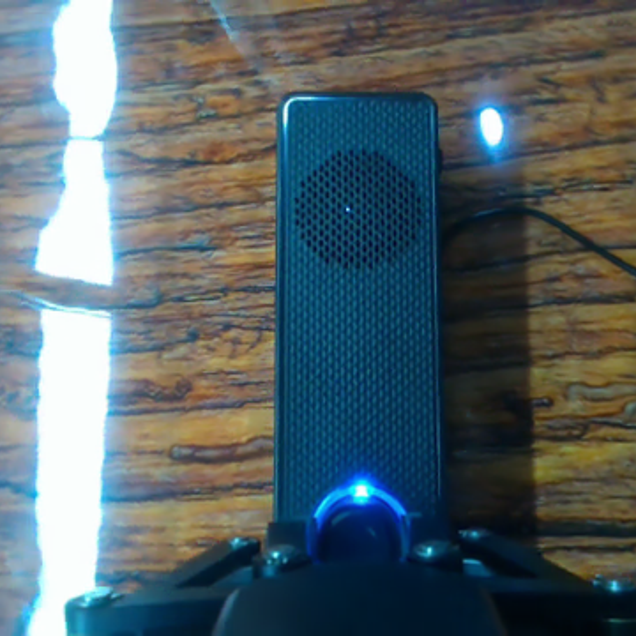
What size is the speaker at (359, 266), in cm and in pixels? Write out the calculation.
Actual size ≈ 13.9 cm
Edge pixels: (359, 94), (359, 493)
Size in pixels = 493 - 94 = 399 px
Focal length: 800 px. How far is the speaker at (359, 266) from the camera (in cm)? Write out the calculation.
Distance from the camera = focal length × actual size / size in pixels = 800 × 13.9 / 399 = 27.9 cm
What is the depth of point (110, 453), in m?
0.340
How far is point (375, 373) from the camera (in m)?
0.271
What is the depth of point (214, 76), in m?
0.357
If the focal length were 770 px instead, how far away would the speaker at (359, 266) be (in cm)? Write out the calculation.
Distance from the camera = focal length × actual size / size in pixels = 770 × 13.9 / 399 = 26.8 cm
